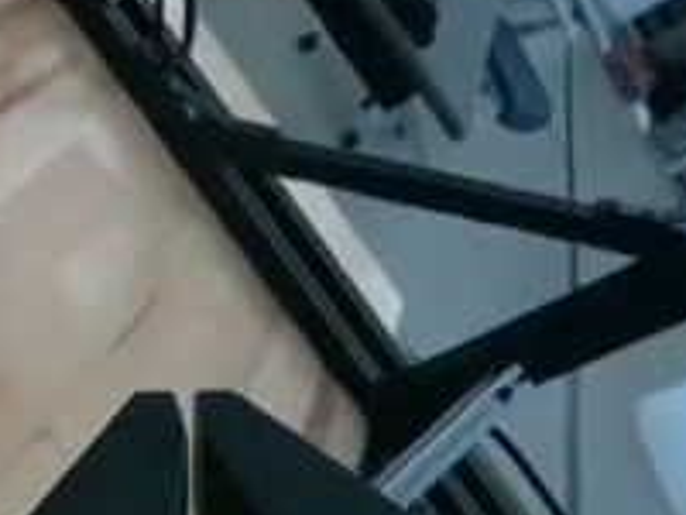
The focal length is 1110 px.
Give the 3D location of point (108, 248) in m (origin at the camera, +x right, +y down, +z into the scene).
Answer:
(-0.136, -0.005, 0.631)

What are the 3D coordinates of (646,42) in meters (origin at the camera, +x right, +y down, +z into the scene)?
(1.245, -0.914, 5.134)

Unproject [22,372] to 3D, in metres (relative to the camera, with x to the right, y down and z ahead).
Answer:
(-0.152, 0.055, 0.512)

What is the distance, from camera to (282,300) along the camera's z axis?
0.81 m

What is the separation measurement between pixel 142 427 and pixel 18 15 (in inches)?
24.30

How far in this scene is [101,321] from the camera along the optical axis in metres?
0.59

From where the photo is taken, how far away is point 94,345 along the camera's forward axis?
0.58 m

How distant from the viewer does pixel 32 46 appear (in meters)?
0.66

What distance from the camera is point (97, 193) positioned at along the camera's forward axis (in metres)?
0.65

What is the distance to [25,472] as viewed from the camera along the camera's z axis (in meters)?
0.48

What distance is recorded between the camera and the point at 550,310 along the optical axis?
2.450ft

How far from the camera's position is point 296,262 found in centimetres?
82.2

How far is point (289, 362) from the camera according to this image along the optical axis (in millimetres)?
780

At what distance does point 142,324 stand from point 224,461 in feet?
1.81
